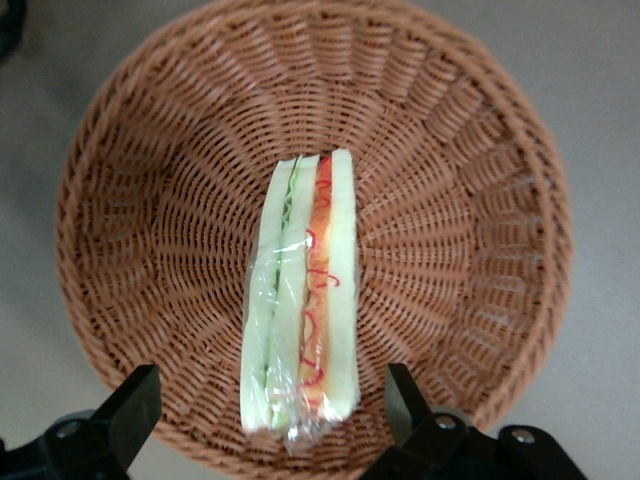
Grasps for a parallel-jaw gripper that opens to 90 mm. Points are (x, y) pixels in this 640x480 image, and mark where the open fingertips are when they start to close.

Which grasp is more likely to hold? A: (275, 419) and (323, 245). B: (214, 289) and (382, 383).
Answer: B

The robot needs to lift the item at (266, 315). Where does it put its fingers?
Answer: [[229, 321], [369, 305]]

